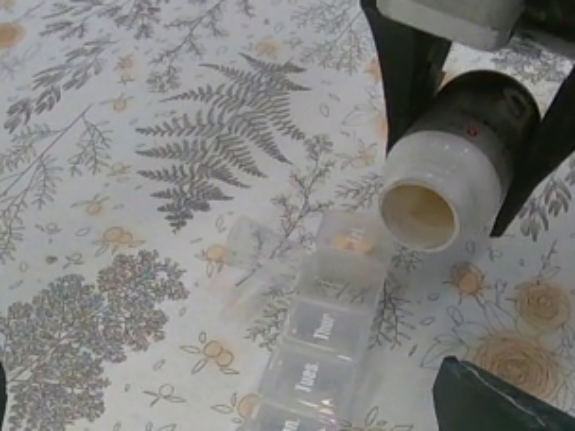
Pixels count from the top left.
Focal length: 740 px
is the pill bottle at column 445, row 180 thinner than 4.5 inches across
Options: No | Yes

Yes

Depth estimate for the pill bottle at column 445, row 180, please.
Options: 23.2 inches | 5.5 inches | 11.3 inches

11.3 inches

